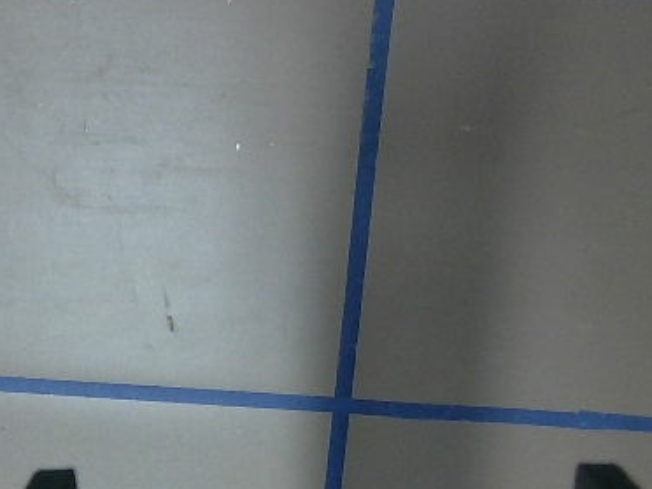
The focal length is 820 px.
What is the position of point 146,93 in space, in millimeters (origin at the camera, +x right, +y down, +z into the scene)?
(-93, -78, 424)

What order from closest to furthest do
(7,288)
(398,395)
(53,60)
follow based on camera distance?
(53,60) < (7,288) < (398,395)

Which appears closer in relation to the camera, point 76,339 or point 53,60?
point 53,60

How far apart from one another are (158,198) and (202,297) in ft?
0.197

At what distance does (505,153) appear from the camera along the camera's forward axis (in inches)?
17.44

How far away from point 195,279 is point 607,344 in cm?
23.5

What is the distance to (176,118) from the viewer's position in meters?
0.429

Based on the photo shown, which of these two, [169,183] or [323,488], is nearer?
[169,183]

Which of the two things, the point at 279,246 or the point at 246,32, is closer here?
the point at 246,32

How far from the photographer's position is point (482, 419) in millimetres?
483

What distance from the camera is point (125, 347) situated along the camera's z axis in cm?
46.0

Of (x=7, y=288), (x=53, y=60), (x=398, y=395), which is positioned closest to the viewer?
(x=53, y=60)

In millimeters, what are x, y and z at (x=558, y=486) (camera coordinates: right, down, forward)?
(139, 145, 497)

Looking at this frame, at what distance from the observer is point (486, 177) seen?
44.6cm

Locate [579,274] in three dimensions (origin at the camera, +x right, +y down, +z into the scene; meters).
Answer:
(0.139, 0.017, 0.462)

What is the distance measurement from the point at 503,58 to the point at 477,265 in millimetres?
110

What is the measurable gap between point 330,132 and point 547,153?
11.5 cm

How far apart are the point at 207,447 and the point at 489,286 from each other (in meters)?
0.188

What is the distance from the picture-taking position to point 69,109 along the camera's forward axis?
1.391 feet

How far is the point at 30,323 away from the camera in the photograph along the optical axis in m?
0.453

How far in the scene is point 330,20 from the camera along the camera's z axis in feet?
1.379

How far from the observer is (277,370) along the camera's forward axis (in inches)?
18.44

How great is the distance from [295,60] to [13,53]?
14.5 cm
